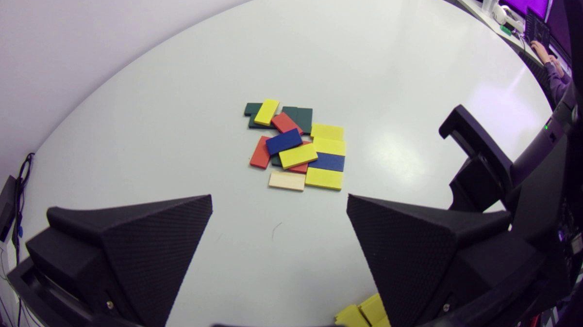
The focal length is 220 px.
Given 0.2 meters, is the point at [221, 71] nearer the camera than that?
No
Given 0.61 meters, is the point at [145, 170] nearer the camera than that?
Yes
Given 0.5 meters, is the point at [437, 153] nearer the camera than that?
Yes
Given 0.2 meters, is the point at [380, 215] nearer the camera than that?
Yes
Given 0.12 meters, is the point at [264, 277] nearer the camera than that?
No
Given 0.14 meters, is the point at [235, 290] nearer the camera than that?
No
